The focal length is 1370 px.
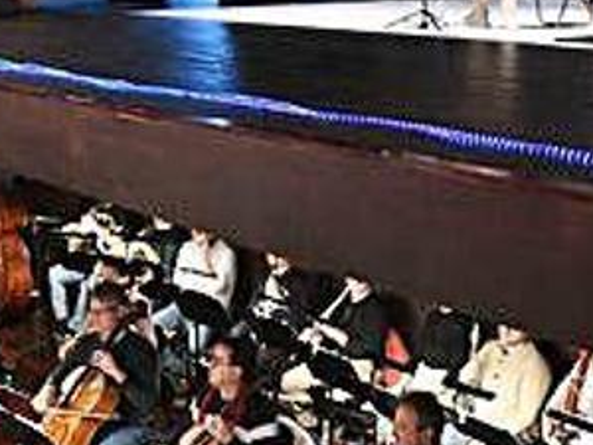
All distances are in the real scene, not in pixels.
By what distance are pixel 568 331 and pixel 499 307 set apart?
173 millimetres

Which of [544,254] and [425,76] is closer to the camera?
[544,254]

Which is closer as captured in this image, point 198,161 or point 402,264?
point 402,264

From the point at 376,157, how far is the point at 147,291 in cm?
393

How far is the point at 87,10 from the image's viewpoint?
9.19 meters

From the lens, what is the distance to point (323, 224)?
3.11 m

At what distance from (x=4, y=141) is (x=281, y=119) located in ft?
4.58

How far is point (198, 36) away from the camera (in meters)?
6.53

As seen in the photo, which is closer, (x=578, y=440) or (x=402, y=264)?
(x=402, y=264)

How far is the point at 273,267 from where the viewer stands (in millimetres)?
7422

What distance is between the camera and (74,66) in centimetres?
488

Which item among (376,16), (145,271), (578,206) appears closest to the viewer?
(578,206)

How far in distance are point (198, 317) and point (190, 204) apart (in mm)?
2333

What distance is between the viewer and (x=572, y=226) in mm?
2510

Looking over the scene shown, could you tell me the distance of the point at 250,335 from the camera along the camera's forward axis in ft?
19.0

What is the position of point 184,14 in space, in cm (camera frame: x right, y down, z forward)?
(-73, -135, 887)

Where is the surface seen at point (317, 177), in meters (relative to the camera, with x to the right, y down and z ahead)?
(0.05, -0.10, 3.11)

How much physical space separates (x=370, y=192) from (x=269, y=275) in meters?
4.52

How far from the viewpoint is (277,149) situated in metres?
3.21

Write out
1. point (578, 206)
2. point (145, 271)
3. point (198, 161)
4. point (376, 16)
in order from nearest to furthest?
point (578, 206)
point (198, 161)
point (145, 271)
point (376, 16)

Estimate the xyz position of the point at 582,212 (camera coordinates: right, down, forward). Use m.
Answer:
(0.52, -0.02, 2.49)

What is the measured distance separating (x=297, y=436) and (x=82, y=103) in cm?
219

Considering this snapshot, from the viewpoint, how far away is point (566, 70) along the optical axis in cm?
481
